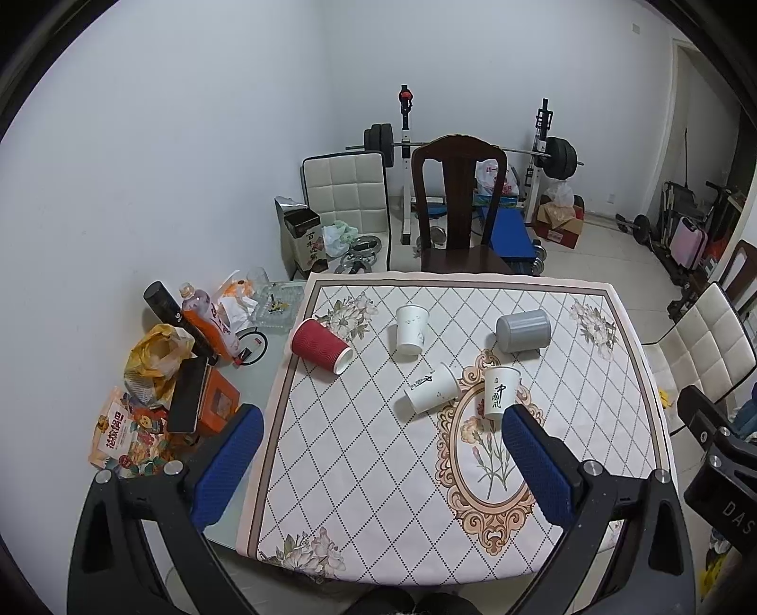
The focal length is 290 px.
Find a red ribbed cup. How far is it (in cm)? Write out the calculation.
Position in the image: (321, 346)
Opposite edges: (295, 329), (346, 367)
Size in the image = √((346 - 295)² + (367 - 329)²) = 64 px
True size ≈ 12.7 cm
Depth = focal length × true size / size in the image = 290 × 12.7 / 64 = 57.5 cm
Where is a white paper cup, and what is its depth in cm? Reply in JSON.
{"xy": [432, 388], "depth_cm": 48.9}
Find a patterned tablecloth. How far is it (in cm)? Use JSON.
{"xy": [360, 473], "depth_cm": 45.7}
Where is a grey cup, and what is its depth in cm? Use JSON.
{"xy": [523, 330], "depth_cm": 53.1}
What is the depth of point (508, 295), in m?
0.685
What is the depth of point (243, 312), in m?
0.690
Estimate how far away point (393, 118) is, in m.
1.768
